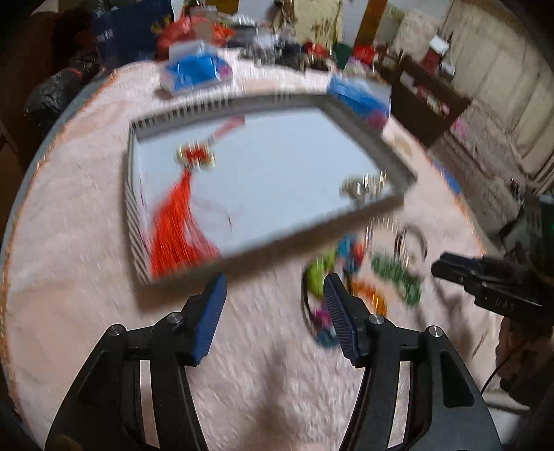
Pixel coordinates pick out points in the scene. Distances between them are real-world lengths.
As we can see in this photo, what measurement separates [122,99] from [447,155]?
8.967 feet

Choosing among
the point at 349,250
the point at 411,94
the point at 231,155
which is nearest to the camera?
the point at 349,250

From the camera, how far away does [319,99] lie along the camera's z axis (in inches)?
12.99

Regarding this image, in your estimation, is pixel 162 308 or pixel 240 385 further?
pixel 162 308

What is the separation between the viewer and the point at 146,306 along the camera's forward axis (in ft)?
0.492

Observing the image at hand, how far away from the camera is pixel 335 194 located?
9.47 inches

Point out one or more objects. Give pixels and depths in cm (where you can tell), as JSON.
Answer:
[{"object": "striped tray", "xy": [137, 243], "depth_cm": 14.8}, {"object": "gold bracelet", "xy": [364, 185]}, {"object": "red tassel knot", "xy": [180, 226], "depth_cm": 18.8}]

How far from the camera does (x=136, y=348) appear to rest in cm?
6.1

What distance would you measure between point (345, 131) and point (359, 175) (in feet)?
0.342

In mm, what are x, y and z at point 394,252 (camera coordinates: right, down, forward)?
(137, 29, 214)

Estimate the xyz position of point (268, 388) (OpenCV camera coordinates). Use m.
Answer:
(-0.004, 0.127, 0.133)

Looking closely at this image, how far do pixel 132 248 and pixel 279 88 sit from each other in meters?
0.410

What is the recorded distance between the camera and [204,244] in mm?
185

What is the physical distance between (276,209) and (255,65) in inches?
19.04

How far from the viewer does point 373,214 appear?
0.236 m

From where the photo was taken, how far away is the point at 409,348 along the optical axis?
63mm

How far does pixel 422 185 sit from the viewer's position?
0.955ft

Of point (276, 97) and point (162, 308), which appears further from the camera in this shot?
point (276, 97)
